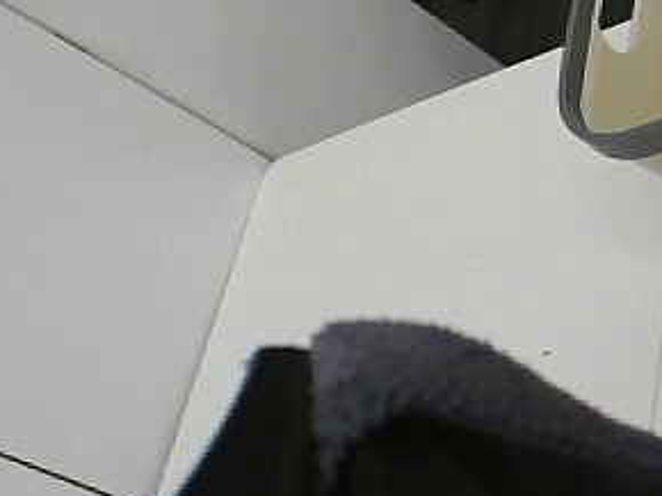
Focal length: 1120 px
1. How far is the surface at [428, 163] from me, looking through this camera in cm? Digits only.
105
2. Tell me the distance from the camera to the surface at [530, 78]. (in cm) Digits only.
97
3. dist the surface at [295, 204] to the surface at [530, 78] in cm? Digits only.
35
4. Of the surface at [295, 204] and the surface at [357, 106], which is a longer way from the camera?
surface at [357, 106]
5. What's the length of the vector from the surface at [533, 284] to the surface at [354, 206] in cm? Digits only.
31
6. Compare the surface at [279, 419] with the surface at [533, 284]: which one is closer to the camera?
surface at [279, 419]
